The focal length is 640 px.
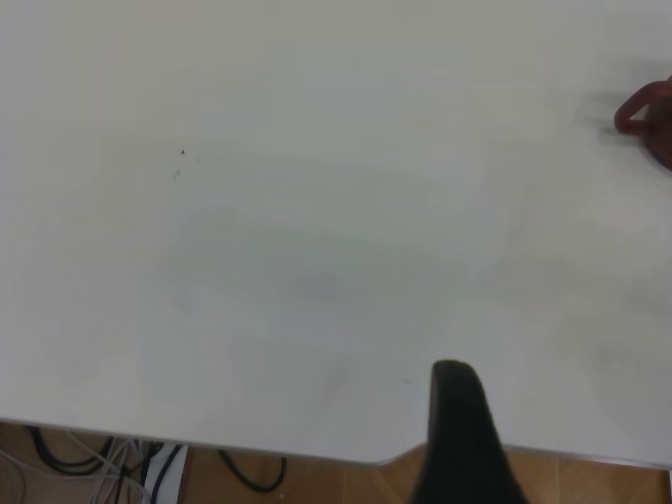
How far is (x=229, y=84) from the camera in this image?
0.601 metres

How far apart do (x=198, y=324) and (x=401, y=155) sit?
23.2 cm

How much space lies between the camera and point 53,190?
54.2 centimetres

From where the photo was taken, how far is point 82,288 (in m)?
0.507

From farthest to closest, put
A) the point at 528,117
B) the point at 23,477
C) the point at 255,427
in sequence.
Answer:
the point at 23,477
the point at 528,117
the point at 255,427

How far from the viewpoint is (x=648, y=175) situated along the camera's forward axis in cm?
58.4

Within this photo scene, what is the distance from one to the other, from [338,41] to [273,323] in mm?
297

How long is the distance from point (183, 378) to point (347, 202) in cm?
19.9

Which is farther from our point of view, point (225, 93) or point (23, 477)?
point (23, 477)

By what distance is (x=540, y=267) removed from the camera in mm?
537

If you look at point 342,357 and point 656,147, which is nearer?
point 342,357

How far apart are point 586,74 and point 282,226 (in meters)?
0.338

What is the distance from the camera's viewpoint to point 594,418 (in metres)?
0.486

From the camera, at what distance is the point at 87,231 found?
1.732 ft

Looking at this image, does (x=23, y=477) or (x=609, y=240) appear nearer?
(x=609, y=240)

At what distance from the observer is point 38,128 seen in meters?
0.567

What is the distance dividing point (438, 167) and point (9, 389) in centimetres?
38.6

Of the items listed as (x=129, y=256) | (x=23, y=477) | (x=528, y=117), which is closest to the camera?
(x=129, y=256)

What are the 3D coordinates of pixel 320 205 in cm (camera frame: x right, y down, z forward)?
(-1.9, -4.7, 55.1)

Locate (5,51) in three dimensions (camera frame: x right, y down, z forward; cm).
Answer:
(-31.3, -19.3, 60.1)

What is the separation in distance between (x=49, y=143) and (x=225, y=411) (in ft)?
0.932

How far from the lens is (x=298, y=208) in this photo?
0.549 metres

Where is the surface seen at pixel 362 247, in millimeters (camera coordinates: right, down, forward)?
(16, -10, 536)
